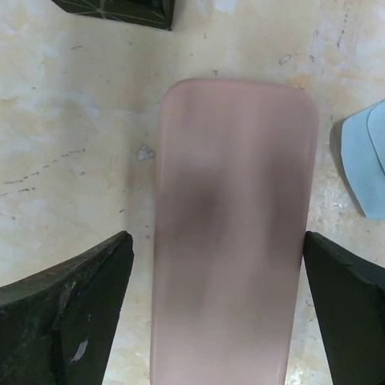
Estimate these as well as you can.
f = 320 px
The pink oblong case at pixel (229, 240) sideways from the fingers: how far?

right by 0.004 m

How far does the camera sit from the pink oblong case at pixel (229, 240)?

roughly 0.145 m

